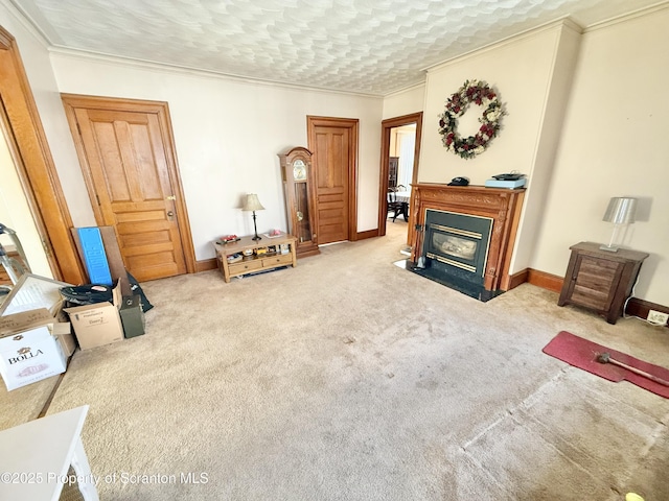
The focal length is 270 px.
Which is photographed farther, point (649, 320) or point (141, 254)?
point (141, 254)

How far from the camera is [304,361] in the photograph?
204 cm

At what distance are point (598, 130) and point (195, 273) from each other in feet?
15.4

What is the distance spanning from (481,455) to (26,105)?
3721mm

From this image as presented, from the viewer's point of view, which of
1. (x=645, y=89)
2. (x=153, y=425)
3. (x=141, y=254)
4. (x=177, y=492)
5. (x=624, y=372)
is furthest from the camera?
(x=141, y=254)

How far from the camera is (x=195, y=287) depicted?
330 centimetres

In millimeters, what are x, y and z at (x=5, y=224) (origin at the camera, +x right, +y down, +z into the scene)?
(-2556, -199, 2121)

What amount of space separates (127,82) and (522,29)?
3966mm

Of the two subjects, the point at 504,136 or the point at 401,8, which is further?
the point at 504,136

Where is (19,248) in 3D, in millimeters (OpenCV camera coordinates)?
(-2487, -12, 2152)

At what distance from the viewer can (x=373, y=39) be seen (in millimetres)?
2549

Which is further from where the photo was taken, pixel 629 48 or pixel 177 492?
pixel 629 48

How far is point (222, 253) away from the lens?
10.8 feet

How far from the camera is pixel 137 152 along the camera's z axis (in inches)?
124

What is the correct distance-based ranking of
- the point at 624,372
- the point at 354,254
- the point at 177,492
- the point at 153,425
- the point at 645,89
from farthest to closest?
the point at 354,254, the point at 645,89, the point at 624,372, the point at 153,425, the point at 177,492

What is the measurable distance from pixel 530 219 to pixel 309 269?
2.66 m

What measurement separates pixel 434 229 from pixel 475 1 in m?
2.25

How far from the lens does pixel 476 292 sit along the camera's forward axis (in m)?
3.04

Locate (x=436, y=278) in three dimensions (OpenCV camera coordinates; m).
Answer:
(1.27, 0.35, 3.41)

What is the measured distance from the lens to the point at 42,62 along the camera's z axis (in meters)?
2.40

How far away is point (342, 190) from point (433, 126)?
5.83ft

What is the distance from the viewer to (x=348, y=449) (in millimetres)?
1404

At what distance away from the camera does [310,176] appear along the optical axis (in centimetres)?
418
